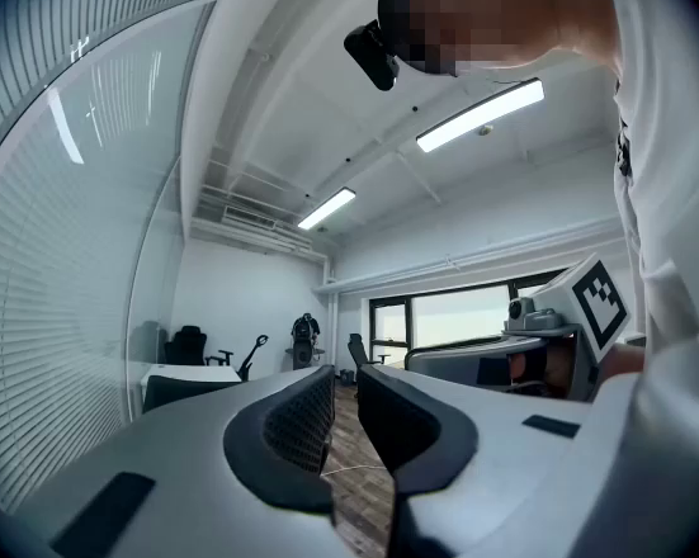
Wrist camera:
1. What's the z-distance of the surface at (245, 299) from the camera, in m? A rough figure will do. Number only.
3.3
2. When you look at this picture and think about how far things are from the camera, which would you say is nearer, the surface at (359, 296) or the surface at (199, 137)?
surface at (199, 137)
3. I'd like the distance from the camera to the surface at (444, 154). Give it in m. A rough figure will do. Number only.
2.1
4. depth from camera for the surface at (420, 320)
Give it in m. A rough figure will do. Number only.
3.2
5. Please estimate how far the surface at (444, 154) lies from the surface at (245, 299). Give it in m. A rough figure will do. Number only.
3.9
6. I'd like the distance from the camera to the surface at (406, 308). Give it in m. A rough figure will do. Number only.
3.4
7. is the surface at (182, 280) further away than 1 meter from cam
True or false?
true
